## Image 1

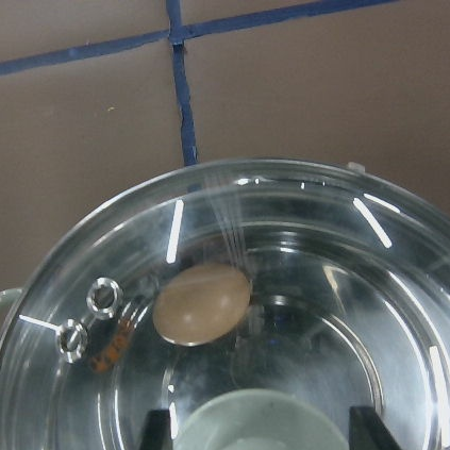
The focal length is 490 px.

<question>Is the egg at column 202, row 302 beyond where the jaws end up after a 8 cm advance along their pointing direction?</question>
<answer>Yes.</answer>
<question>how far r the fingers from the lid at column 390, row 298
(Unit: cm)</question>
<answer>Approximately 12.8 cm.</answer>
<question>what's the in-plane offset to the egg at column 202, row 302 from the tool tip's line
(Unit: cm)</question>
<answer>Left: 2.3 cm, up: 1.9 cm.</answer>
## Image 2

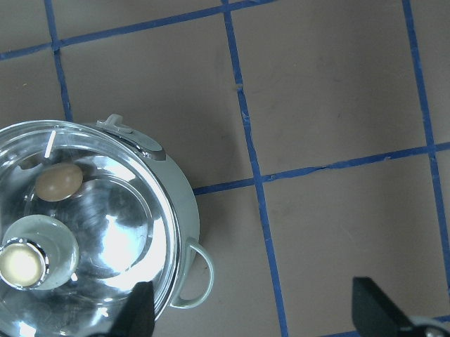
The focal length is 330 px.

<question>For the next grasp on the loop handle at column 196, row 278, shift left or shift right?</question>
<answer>Left.</answer>
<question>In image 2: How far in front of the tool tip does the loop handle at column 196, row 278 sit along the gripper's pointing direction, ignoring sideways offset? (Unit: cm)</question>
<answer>Approximately 28.4 cm.</answer>
